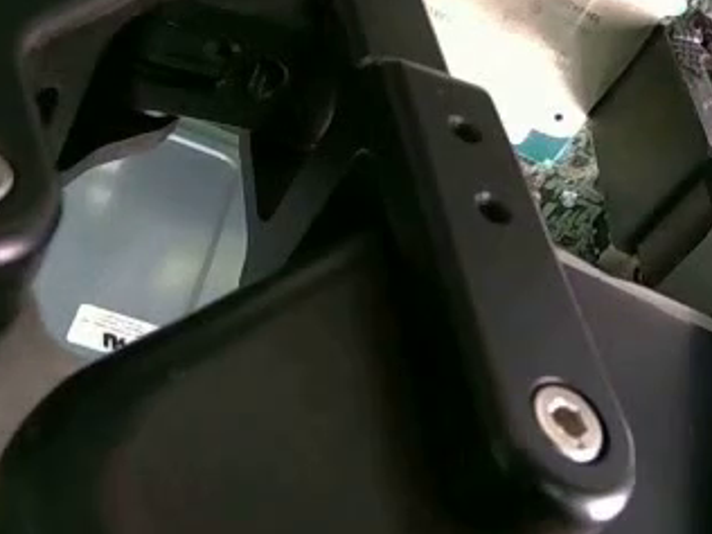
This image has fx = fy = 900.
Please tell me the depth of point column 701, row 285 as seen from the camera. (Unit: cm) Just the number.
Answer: 11.3
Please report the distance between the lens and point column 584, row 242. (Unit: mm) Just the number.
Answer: 415
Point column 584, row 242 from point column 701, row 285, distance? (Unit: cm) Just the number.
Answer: 30.9
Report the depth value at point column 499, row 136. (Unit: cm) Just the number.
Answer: 9.2
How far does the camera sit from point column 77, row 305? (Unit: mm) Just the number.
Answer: 322
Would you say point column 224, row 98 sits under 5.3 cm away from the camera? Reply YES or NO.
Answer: NO.
